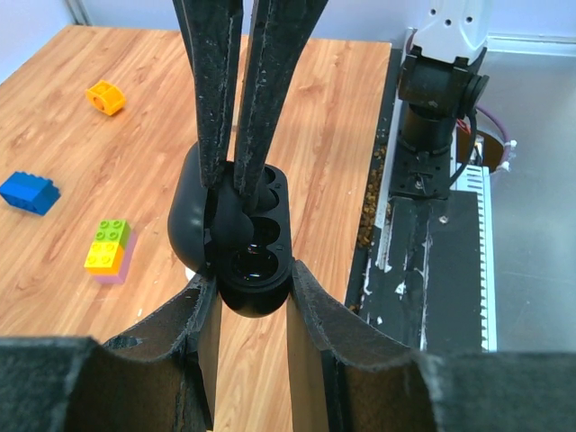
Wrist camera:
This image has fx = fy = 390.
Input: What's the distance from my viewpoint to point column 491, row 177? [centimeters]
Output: 50.7 centimeters
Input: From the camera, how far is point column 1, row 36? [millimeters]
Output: 699 millimeters
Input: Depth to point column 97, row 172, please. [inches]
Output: 21.4 inches
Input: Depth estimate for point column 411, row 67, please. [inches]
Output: 17.2 inches
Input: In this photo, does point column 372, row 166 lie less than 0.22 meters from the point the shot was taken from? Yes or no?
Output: no
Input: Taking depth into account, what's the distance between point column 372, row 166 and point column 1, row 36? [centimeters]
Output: 73.3 centimeters
